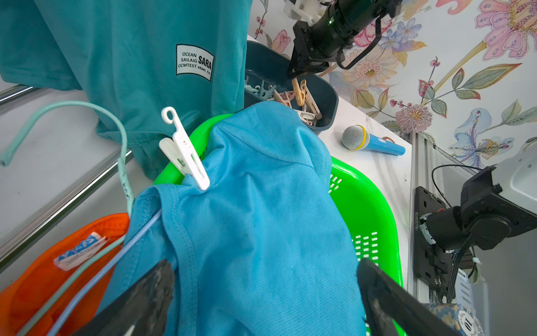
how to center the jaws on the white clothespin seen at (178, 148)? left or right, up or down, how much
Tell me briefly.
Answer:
Translate 7.8 cm left and 2.4 cm up.
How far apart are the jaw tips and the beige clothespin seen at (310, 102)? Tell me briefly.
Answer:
Around 38.2 cm to the beige clothespin seen at (310, 102).
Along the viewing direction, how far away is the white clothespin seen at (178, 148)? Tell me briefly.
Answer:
Somewhere near 16.6 cm.
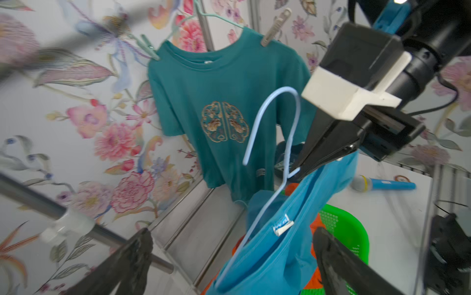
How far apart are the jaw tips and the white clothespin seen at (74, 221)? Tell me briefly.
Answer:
Around 30.7 cm to the white clothespin seen at (74, 221).
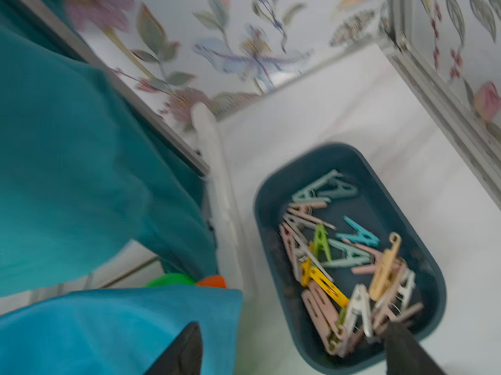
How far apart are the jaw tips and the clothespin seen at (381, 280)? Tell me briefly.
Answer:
Around 26.1 cm to the clothespin seen at (381, 280).
